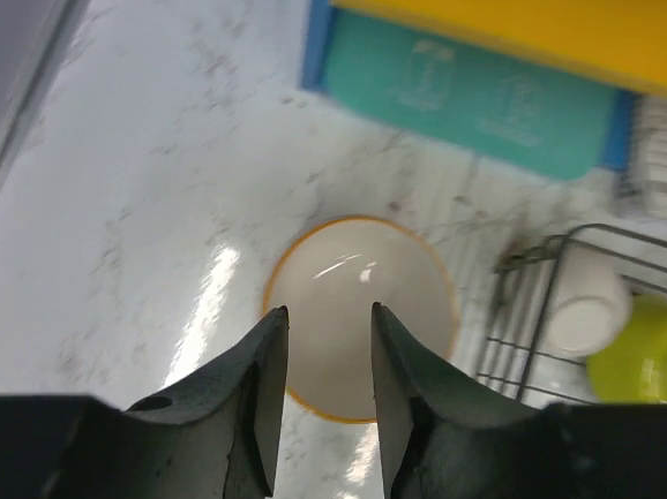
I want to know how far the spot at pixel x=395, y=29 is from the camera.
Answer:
37.7 centimetres.
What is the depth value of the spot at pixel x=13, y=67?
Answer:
34.8 centimetres.
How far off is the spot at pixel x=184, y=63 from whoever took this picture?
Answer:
36.8 centimetres.
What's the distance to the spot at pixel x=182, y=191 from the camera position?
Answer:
36.3 centimetres.
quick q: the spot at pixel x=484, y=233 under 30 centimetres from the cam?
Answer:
No.
